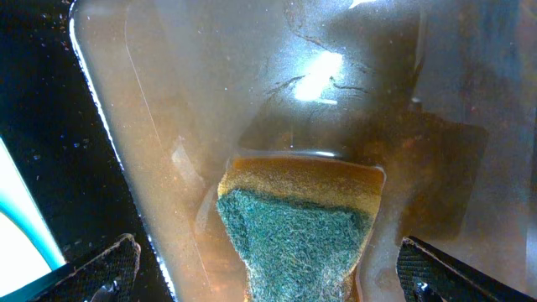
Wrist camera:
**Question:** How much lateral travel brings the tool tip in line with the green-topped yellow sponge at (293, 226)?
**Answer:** 0.009 m right

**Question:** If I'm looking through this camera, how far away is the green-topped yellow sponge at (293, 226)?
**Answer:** 0.084 m

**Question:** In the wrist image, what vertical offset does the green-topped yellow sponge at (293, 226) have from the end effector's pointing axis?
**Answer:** 0.014 m up

